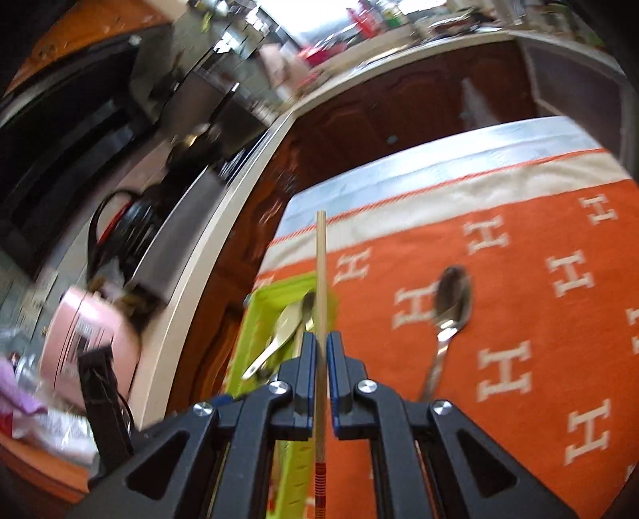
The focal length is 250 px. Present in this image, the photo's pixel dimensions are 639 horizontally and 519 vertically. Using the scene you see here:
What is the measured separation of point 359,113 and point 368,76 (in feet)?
0.59

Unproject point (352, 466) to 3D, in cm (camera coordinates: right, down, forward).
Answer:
(2.9, 17.7, 17.3)

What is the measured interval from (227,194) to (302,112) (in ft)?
1.98

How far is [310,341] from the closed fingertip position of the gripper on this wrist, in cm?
2.2

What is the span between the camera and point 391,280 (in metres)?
0.27

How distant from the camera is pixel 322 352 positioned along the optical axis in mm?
115

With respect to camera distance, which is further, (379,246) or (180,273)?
(180,273)

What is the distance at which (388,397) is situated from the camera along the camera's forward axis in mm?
72

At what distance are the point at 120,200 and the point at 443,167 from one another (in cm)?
102.9

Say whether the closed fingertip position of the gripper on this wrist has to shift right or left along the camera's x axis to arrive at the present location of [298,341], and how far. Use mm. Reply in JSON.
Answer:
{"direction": "left", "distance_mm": 28}

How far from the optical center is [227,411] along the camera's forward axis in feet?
0.22

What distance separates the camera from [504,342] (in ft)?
0.53

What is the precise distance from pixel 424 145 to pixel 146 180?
42.46 inches

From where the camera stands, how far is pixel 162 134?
88.3 cm

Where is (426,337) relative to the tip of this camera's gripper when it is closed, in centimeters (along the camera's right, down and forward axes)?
(9.9, 2.3, 8.1)

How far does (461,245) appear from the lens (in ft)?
0.78

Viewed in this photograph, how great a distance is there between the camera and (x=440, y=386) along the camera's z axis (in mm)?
176

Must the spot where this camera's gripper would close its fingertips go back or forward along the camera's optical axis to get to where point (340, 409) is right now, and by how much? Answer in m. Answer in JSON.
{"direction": "back", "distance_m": 0.059}

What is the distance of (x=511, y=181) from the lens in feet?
0.75

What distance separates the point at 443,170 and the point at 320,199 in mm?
246

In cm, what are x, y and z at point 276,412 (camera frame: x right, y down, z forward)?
(-1.4, 4.5, 7.0)

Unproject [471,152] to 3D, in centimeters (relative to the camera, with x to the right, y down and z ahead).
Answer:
(24.4, -19.9, 30.4)

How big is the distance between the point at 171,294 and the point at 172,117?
946 millimetres

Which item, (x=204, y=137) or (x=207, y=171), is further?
(x=204, y=137)

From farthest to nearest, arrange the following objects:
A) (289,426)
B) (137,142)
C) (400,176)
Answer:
(137,142) → (400,176) → (289,426)

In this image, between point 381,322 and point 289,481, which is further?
point 381,322

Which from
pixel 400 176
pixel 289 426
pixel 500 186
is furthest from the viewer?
pixel 400 176
